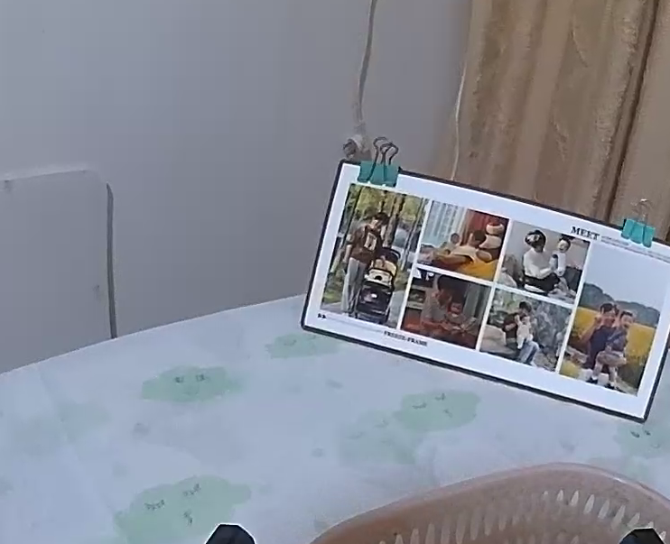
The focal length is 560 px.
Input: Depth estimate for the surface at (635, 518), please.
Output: about 18.0 cm
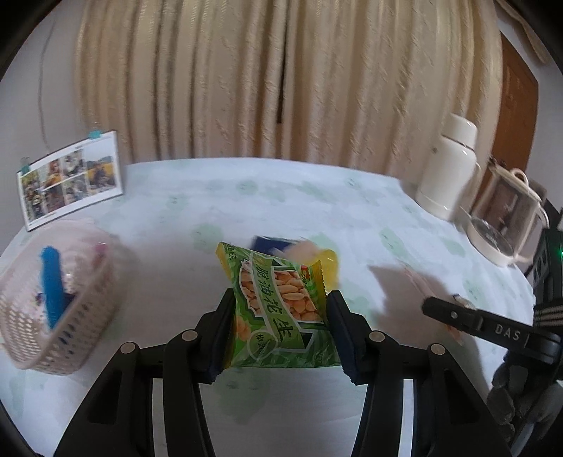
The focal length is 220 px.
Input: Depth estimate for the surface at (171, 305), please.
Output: about 18.6 cm
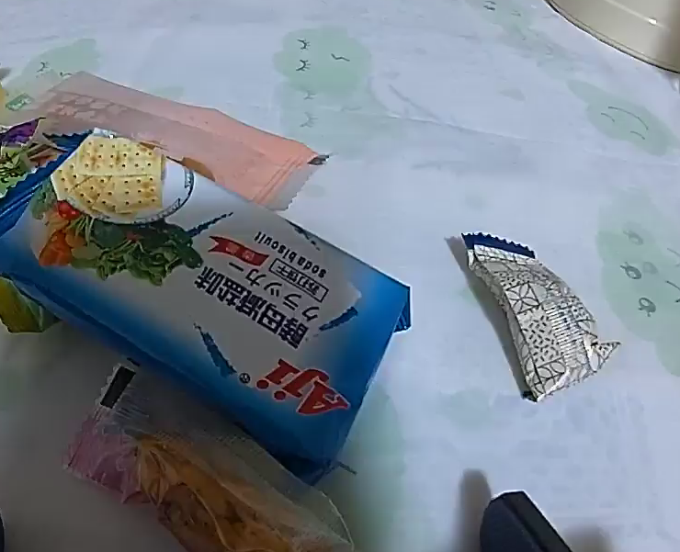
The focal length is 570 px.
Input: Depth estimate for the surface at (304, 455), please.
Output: about 10.2 cm
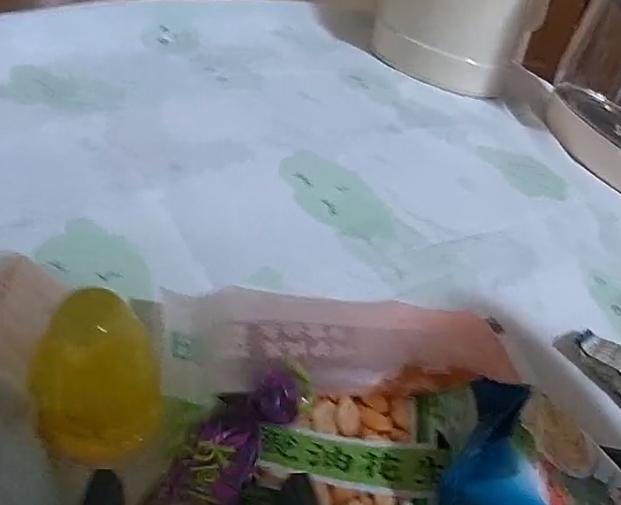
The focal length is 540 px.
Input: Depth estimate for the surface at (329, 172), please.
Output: about 27.1 cm
